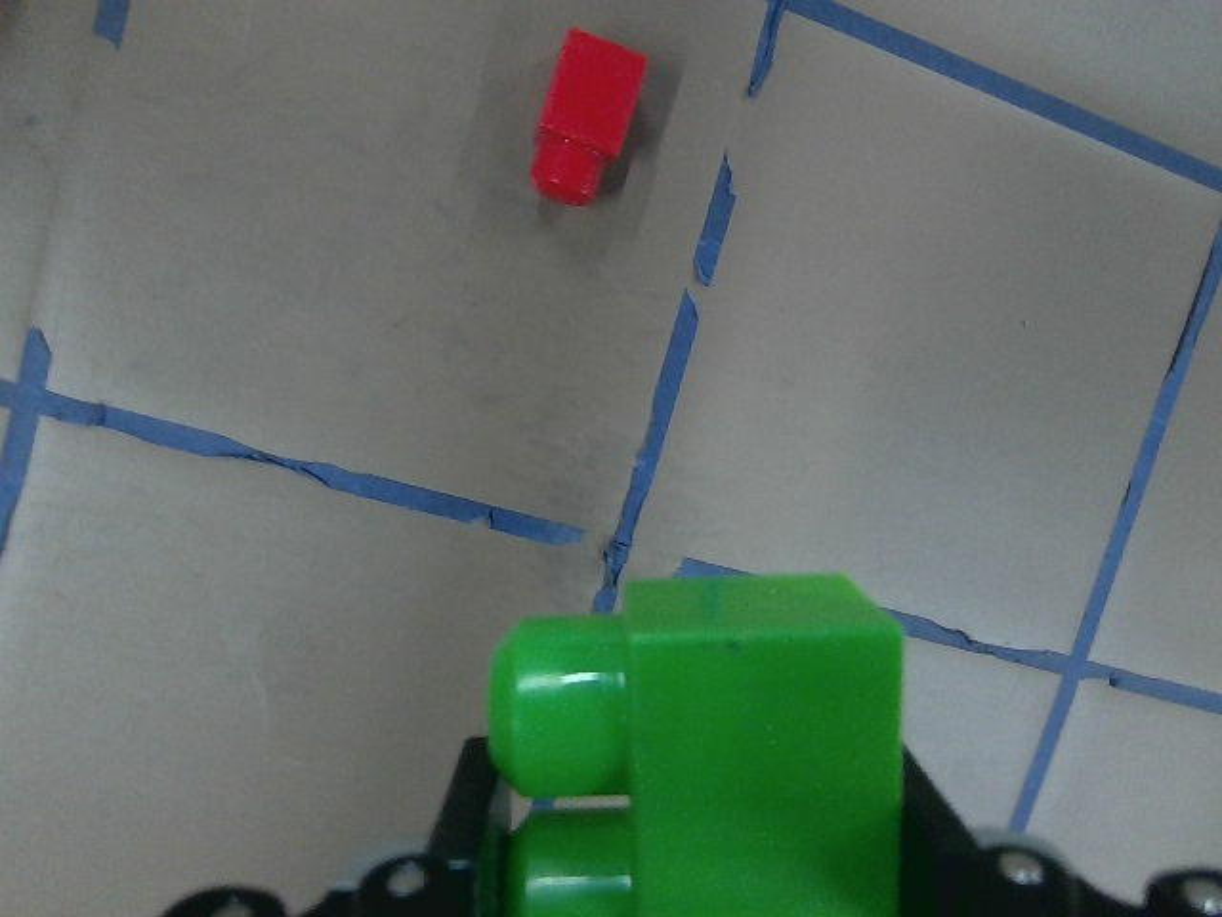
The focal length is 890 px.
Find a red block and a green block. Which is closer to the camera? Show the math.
Red block: at (600, 75), depth: about 32.1 cm
Green block: at (736, 705), depth: about 11.7 cm
Comparison: 11.7 < 32.1
Closer: green block
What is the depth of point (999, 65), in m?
0.380
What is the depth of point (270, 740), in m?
0.374
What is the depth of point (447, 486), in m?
0.369
